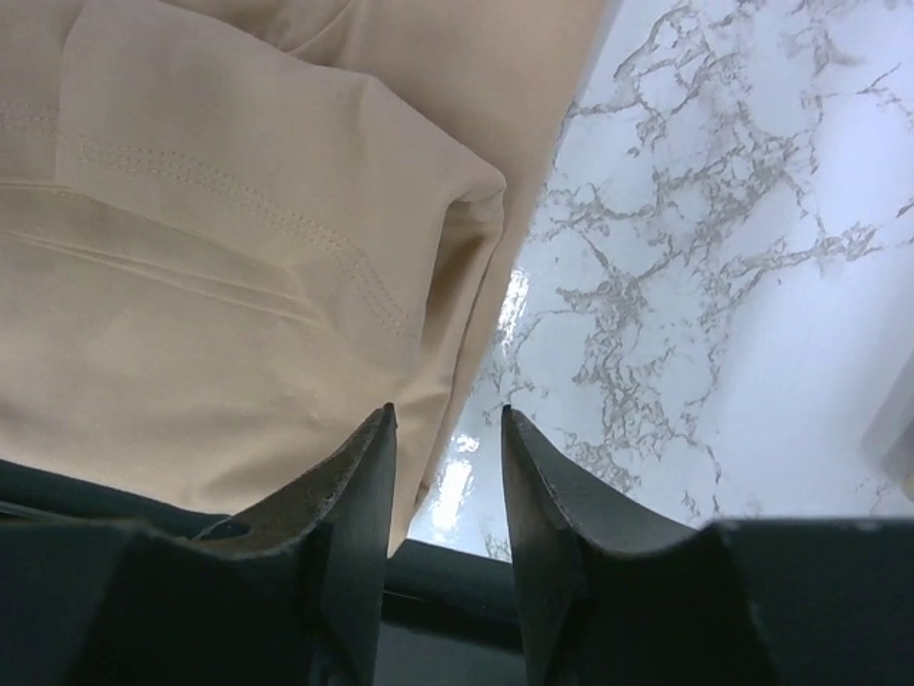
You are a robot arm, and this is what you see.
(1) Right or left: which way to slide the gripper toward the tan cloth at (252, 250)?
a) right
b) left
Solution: b) left
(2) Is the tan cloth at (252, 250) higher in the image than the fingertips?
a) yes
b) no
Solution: a) yes
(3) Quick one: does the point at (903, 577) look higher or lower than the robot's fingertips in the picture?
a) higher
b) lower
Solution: b) lower
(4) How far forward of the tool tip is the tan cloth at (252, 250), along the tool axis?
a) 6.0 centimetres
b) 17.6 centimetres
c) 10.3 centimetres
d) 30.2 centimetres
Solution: a) 6.0 centimetres
